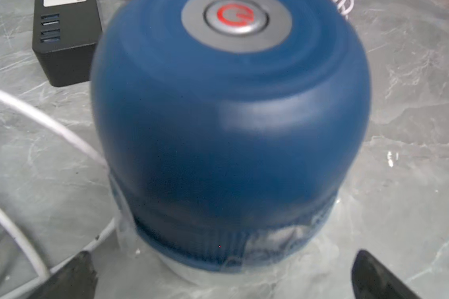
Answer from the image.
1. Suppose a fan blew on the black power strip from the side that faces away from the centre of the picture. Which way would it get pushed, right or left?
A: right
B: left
A
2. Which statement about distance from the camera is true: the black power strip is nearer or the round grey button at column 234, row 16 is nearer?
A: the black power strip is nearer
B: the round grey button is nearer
B
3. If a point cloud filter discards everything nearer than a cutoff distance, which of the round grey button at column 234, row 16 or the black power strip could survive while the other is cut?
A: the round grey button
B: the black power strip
B
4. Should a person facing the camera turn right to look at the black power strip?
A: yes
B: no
A
